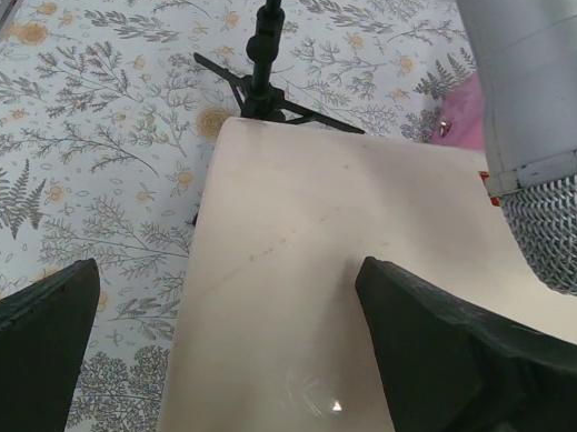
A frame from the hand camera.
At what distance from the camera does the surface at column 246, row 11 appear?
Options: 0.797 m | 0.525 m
0.525 m

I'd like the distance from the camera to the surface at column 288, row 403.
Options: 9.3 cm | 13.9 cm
13.9 cm

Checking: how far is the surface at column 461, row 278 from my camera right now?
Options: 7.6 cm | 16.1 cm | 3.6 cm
16.1 cm

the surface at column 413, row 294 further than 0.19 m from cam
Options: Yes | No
No

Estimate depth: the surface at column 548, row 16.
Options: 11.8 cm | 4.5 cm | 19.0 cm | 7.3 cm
11.8 cm

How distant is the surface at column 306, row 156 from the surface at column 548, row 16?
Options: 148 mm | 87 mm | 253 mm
87 mm

